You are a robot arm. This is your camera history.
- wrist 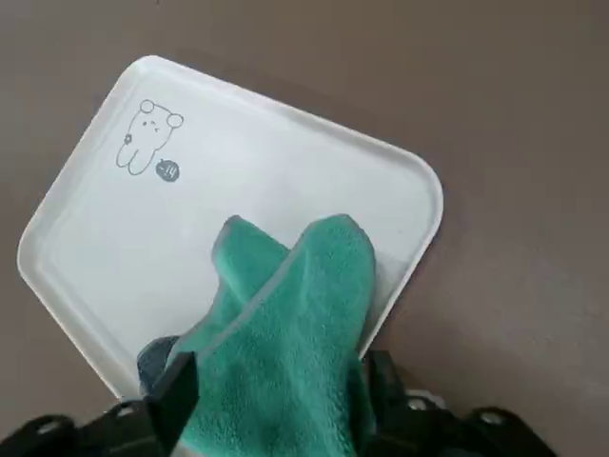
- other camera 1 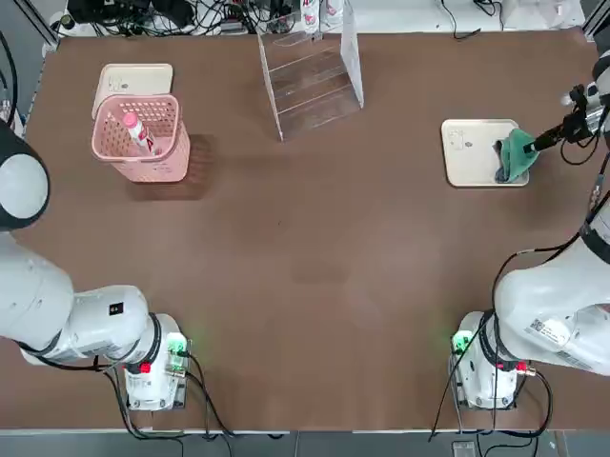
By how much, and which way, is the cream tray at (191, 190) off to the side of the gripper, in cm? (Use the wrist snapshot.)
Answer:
7.6 to the left
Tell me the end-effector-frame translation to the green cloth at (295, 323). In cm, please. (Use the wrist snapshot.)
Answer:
0.4 to the right; 1.2 up; 1.0 forward
